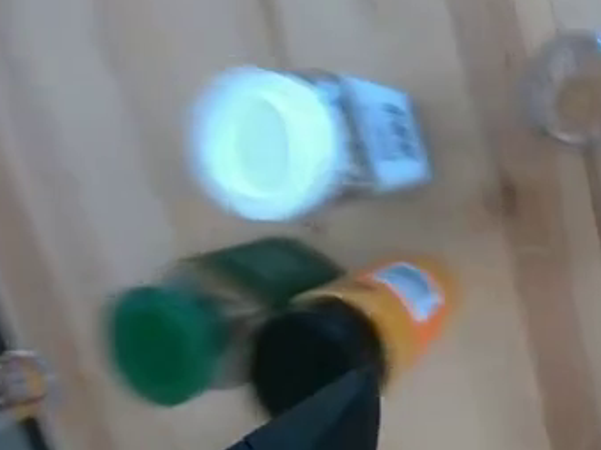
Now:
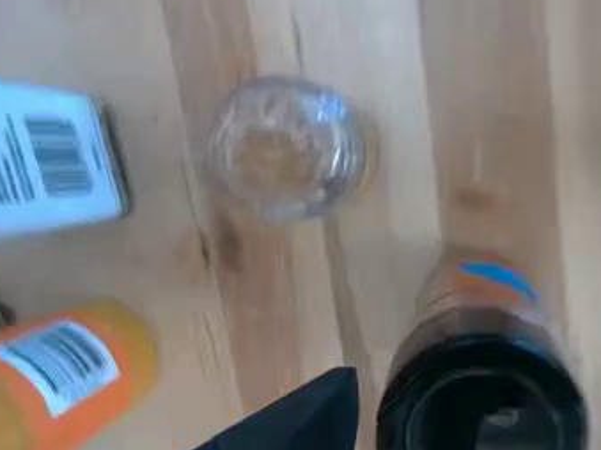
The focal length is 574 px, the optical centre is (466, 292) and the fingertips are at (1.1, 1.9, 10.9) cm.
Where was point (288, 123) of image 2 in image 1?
[594, 69]
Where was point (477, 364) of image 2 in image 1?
out of view
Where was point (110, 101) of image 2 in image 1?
[414, 94]
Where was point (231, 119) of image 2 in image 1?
[554, 72]
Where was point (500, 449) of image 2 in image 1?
out of view
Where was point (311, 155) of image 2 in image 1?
out of view
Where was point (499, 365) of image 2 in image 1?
out of view
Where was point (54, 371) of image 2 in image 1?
[410, 291]
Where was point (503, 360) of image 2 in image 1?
out of view
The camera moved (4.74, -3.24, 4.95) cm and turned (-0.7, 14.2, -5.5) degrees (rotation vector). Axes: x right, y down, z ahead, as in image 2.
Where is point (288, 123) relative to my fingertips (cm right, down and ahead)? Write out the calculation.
In image 1: (594, 69)
Lens distortion: small
Without the rotation = (594, 69) rotated by (0.7, -14.2, 5.5) degrees = (471, 74)
Parallax in x = 471 - 288 = 183 px
Pixels from centre = 471 - 466 = 5 px
Depth = (focal length * move right - pixels from centre * move ahead) / parallax = (574 * 4.74 - 5 * 4.95) / 183 = (2720.76 - 24.75) / 183 = 2696.01 / 183 = 14.7 cm
Right of the camera = (x - centre x) * depth / focal length = (288 - 466) * 14.7 / 574 = -4.6 cm
Down from the camera = (y - centre y) * depth / focal length = (123 - 292) * 14.7 / 574 = -4.3 cm
From the fingertips = (right, down, depth) - fingertips = (-4.6, -4.3, 14.7) - (1.1, 1.9, 10.9) = (-5.7, -6.2, 3.8) cm
Between the fingers? no
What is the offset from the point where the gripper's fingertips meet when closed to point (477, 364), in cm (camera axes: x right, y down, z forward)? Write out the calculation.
In image 1: out of view, so can't triangulate
Depth by eye: about 11.4 cm
Right of the camera = (x - centre x) * depth / focal length = (477 - 466) * 11.4 / 574 = 0.2 cm
Down from the camera = (y - centre y) * depth / focal length = (364 - 292) * 11.4 / 574 = 1.4 cm
From the fingertips = (right, down, depth) - fingertips = (0.2, 1.4, 11.4) - (1.1, 1.9, 10.9) = (-0.9, -0.5, 0.5) cm
Between the fingers? maybe
